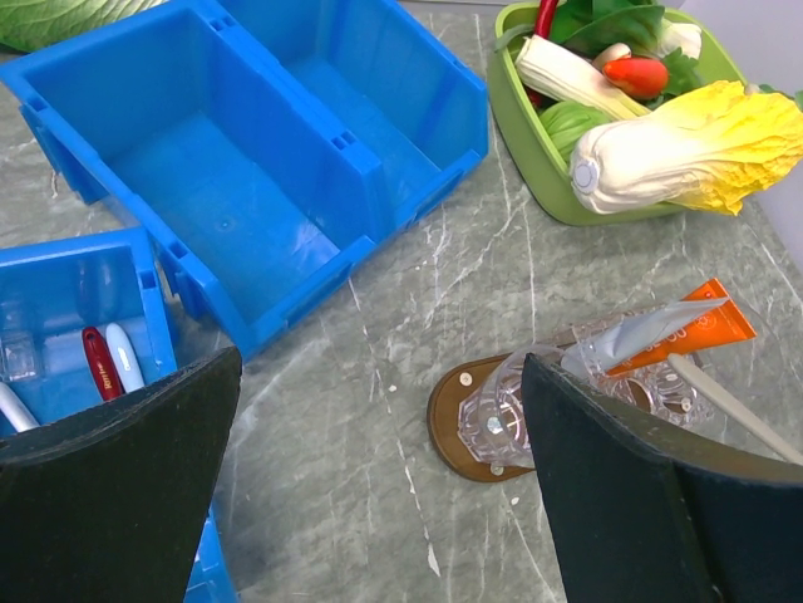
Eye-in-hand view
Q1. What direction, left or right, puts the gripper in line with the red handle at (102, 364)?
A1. left

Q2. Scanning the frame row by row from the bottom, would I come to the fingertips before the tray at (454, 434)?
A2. no

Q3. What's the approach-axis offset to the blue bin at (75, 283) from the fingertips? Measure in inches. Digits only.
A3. 4.9

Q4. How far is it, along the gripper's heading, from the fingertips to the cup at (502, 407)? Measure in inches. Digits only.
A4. 3.6

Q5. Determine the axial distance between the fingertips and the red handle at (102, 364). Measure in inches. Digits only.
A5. 4.2

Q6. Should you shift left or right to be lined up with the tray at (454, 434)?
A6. right

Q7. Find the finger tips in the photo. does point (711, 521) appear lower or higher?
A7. lower

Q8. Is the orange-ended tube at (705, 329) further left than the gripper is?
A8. no

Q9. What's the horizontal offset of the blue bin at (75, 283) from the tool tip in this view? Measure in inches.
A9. 8.0 to the left

